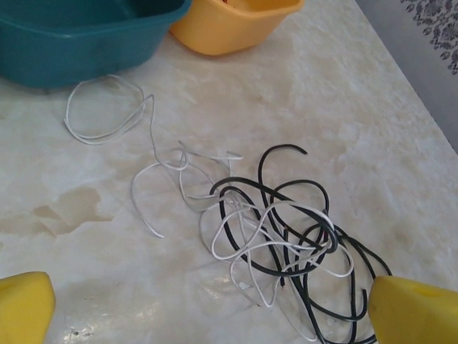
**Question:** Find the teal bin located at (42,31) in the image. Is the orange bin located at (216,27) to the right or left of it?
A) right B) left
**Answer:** A

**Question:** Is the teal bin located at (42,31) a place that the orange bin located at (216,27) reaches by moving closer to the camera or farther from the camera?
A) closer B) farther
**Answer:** A

